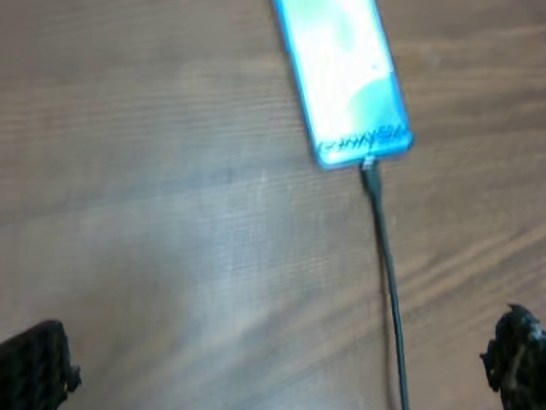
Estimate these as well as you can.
Can you measure the spot at pixel (339, 183) to the teal-screened phone at (341, 66)? (in inches) Answer in JSON.
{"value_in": 3.3}
Am I right that the teal-screened phone at (341, 66) is closer to the camera than the spot at pixel (48, 312), or not? Answer in JSON.
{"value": false}
Camera distance of the spot at pixel (150, 82)? (in inches) Answer in JSON.
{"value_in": 10.5}
Depth to the spot at pixel (372, 294), please. (in inches) Answer in JSON.
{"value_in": 11.0}
In terms of distance to the camera, which is greater: the spot at pixel (218, 338) or the spot at pixel (526, 167)? Answer in JSON.
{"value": "spot at pixel (526, 167)"}
does the spot at pixel (339, 183) exceed 5 inches in distance from the camera
Answer in JSON.
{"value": true}
Compute the depth of the spot at pixel (486, 399) in camera coordinates. (in inches) Answer in JSON.
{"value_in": 11.2}
